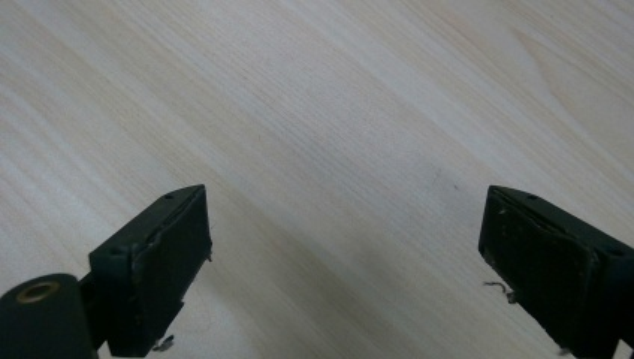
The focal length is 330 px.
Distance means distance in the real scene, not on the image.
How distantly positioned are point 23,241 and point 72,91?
0.210 feet

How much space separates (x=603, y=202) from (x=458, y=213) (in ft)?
0.23

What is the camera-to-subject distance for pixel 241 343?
0.12 m

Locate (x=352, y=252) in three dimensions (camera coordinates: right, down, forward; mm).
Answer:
(15, 30, 134)

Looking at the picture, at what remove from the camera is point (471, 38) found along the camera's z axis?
161 millimetres

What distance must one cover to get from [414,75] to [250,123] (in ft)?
0.26

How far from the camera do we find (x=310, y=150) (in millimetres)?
142

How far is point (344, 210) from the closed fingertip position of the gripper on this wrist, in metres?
0.03

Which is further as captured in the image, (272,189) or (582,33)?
(582,33)

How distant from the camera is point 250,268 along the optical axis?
0.425ft

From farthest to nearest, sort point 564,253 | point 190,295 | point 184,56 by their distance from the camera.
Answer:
point 184,56, point 190,295, point 564,253

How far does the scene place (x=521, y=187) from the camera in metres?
0.15

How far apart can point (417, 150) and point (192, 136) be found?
9.9 centimetres

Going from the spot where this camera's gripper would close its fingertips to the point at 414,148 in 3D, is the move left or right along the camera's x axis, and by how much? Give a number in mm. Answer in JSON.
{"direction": "right", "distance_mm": 35}

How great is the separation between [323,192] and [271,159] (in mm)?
26

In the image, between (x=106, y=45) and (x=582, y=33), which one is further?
(x=582, y=33)

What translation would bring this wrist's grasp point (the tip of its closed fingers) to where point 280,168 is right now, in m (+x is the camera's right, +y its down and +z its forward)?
(-0.024, -0.011, 0.027)

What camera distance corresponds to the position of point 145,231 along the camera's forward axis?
0.07 meters

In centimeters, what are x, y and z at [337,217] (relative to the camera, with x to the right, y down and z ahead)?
(0.9, 1.6, 13.7)

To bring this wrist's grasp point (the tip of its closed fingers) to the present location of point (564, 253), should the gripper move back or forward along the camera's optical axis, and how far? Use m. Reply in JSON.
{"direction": "back", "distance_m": 0.048}

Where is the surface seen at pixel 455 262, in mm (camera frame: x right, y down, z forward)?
(58, 35, 136)

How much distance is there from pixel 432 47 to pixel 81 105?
0.531ft

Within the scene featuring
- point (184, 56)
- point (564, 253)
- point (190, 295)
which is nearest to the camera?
point (564, 253)

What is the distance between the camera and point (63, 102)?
13.8cm

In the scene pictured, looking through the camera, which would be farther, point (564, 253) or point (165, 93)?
point (165, 93)

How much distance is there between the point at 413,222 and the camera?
0.14 meters

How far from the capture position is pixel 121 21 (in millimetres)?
148
